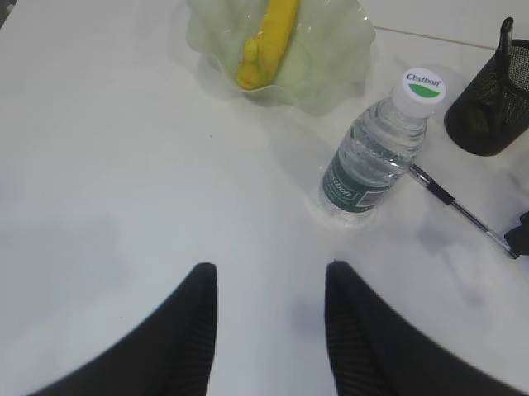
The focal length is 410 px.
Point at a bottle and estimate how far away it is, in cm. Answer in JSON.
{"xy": [381, 143], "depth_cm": 31.0}
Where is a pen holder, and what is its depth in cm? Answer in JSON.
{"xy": [473, 124], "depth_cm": 45.9}
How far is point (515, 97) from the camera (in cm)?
40.3
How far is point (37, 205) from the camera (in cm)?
38.1
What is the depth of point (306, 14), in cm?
52.7
